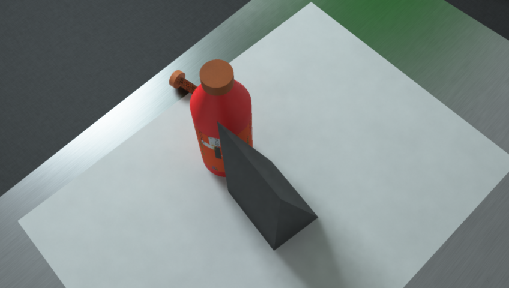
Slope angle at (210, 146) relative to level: 90 deg
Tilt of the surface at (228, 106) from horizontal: 63 deg
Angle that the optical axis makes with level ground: 64 deg
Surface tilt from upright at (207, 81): 89 deg
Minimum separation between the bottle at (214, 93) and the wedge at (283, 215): 0.9 cm
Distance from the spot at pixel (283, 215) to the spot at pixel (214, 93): 12.2 cm
